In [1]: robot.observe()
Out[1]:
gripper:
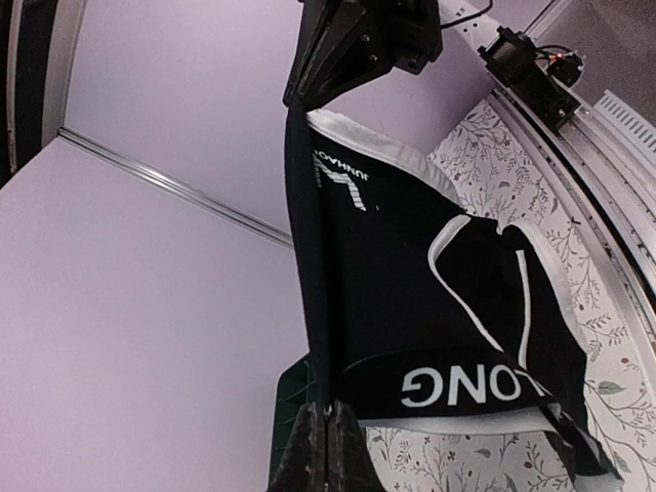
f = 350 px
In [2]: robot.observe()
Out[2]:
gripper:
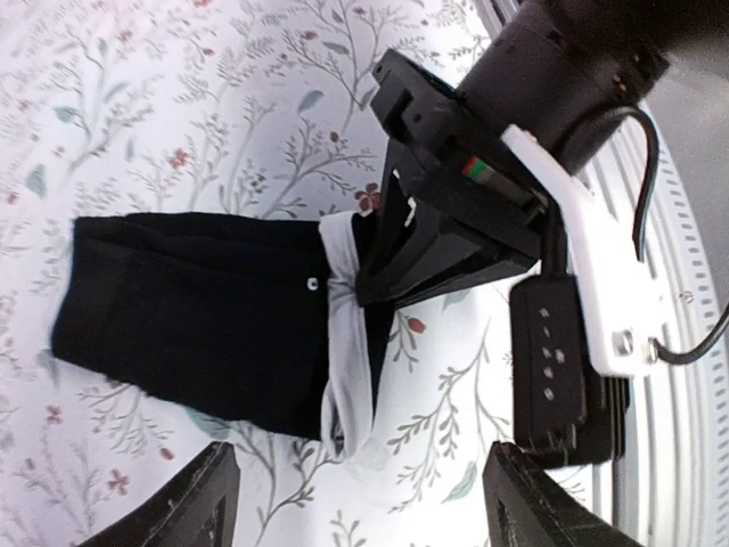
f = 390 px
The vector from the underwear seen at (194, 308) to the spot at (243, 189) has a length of 3 inches.
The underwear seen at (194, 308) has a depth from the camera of 7 inches.
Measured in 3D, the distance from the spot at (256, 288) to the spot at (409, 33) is 9 inches.
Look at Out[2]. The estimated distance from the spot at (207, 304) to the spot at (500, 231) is 6 inches.
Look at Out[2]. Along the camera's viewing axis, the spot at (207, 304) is 7 inches out.
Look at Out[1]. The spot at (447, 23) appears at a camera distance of 17 inches.
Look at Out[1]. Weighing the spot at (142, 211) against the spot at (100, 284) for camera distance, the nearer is the spot at (100, 284).
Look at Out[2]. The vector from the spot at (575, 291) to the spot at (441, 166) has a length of 2 inches.
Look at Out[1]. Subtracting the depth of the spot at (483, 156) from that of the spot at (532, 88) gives -5 inches.
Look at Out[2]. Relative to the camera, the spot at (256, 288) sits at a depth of 8 inches.
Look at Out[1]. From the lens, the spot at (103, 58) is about 27 inches away.
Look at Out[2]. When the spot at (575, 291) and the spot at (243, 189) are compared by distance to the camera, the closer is the spot at (575, 291).
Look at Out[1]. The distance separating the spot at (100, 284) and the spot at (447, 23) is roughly 34 inches.
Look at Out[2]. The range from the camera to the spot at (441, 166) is 4 inches.
